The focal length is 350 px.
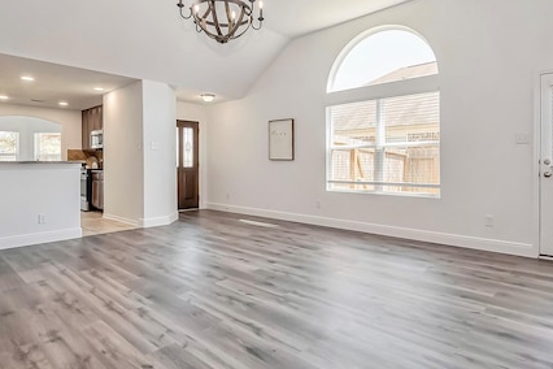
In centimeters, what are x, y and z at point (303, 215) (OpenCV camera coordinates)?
(47, 53, 619)

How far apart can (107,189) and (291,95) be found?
3.96m

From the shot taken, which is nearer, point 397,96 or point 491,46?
point 491,46

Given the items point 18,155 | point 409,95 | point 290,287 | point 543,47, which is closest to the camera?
point 290,287

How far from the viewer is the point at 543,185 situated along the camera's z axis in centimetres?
382

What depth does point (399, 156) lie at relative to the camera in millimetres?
5023

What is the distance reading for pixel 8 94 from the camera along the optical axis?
6524mm

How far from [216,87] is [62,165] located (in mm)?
2974

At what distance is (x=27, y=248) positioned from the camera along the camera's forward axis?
4.43 meters

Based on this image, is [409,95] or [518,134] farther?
[409,95]

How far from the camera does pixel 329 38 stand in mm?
5587

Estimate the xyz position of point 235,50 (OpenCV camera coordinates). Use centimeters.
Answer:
(-71, -234, 587)

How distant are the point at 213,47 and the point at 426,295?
15.8 ft

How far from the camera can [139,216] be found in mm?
5884

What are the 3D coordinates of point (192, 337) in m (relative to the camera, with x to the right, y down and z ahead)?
(-0.53, 0.95, 2.21)

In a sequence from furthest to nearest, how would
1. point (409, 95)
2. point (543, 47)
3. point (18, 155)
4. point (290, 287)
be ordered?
1. point (18, 155)
2. point (409, 95)
3. point (543, 47)
4. point (290, 287)

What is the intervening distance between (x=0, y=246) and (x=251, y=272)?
3357 mm

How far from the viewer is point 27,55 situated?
4.36 meters

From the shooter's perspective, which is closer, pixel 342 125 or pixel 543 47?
pixel 543 47

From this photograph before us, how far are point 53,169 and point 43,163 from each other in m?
0.21

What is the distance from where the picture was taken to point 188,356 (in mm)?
1995

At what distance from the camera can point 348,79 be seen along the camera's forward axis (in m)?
5.57

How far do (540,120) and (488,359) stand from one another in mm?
3036
